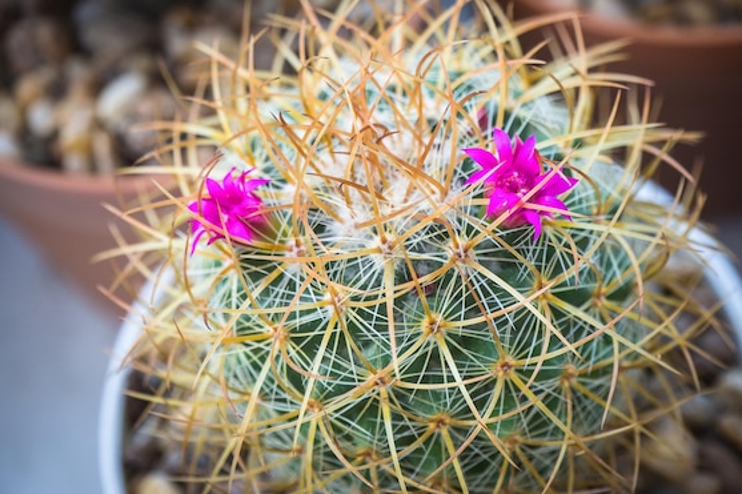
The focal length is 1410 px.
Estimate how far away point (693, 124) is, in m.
0.30
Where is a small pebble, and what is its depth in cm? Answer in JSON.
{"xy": [670, 450], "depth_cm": 22.6}
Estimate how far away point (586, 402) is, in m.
0.20
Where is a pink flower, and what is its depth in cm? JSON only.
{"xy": [518, 183], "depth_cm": 17.9}
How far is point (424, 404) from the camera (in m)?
0.18
